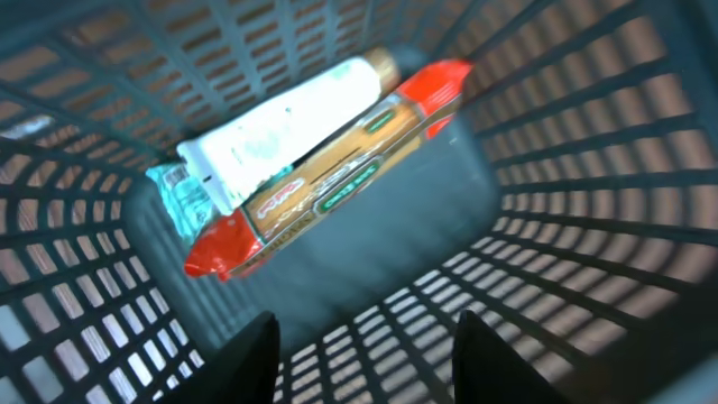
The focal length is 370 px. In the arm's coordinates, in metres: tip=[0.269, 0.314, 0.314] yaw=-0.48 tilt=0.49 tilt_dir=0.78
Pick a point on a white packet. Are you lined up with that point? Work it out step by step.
White packet: pixel (281, 128)
Where the gripper would land: (314, 237)
Gap right in the picture ≈ -0.033 m
Gap up in the picture ≈ 0.102 m
Picture right, in the arm's axes = (cos(yaw), sin(yaw)) = (cos(-0.48), sin(-0.48)) = (0.887, -0.462)
Picture up, in the arm's axes = (-sin(yaw), cos(yaw)) = (0.462, 0.887)
Move = gap right × picture right + gap up × picture up = -0.033 × (0.887, -0.462) + 0.102 × (0.462, 0.887) = (0.018, 0.106) m
New position = tip + move = (0.269, 0.314) + (0.018, 0.106) = (0.287, 0.420) m
Distance to move = √(0.018² + 0.106²) = 0.108 m
Lined up (within 0.02 m)? 0.108 ≥ 0.02, so no
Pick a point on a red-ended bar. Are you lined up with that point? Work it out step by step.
Red-ended bar: pixel (325, 184)
Where the gripper would land: (314, 237)
Gap right in the picture ≈ 0.007 m
Gap up in the picture ≈ 0.052 m
Picture right, in the arm's axes = (cos(yaw), sin(yaw)) = (cos(-0.48), sin(-0.48)) = (0.887, -0.462)
Picture up, in the arm's axes = (-sin(yaw), cos(yaw)) = (0.462, 0.887)
Move = gap right × picture right + gap up × picture up = 0.007 × (0.887, -0.462) + 0.052 × (0.462, 0.887) = (0.030, 0.043) m
New position = tip + move = (0.269, 0.314) + (0.030, 0.043) = (0.299, 0.357) m
Distance to move = √(0.030² + 0.043²) = 0.052 m
Lined up (within 0.02 m)? 0.052 ≥ 0.02, so no
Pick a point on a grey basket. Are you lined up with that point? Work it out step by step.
Grey basket: pixel (583, 168)
Where the gripper would land: (314, 237)
Gap right in the picture ≈ 0.199 m
Gap up in the picture ≈ 0.063 m
Picture right, in the arm's axes = (cos(yaw), sin(yaw)) = (cos(-0.48), sin(-0.48)) = (0.887, -0.462)
Picture up, in the arm's axes = (-sin(yaw), cos(yaw)) = (0.462, 0.887)
Move = gap right × picture right + gap up × picture up = 0.199 × (0.887, -0.462) + 0.063 × (0.462, 0.887) = (0.206, -0.036) m
New position = tip + move = (0.269, 0.314) + (0.206, -0.036) = (0.475, 0.278) m
Distance to move = √(0.206² + (-0.036)²) = 0.209 m
Lined up (within 0.02 m)? 0.209 ≥ 0.02, so no
